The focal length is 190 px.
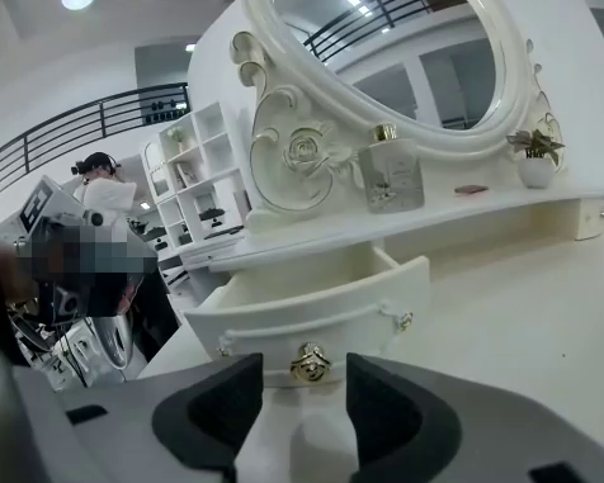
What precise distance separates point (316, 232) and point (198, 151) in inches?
72.50

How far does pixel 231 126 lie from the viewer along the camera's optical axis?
1505 millimetres

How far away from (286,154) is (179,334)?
298mm

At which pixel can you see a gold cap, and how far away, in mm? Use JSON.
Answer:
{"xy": [385, 133], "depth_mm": 183}

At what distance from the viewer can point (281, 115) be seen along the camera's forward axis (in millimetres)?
256

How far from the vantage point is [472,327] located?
0.119 meters

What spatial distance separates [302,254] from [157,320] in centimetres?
133.2

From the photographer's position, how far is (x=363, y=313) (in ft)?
0.328

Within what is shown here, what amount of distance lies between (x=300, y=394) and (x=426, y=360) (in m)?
0.097

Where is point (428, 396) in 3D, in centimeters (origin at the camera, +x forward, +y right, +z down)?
(4.3, 4.1, 4.9)

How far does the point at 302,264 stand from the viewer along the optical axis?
0.568ft

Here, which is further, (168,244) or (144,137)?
(144,137)

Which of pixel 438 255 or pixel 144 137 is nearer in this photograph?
pixel 438 255

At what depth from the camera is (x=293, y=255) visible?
0.161 meters

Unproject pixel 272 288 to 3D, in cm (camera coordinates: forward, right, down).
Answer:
(18.9, -3.1, 4.8)

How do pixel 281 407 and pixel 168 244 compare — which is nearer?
pixel 281 407

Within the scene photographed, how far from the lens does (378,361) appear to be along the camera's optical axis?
7.3 centimetres

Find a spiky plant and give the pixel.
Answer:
(533, 159)

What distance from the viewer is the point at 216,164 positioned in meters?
1.602

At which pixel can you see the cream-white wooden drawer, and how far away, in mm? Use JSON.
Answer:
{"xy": [305, 309], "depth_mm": 100}
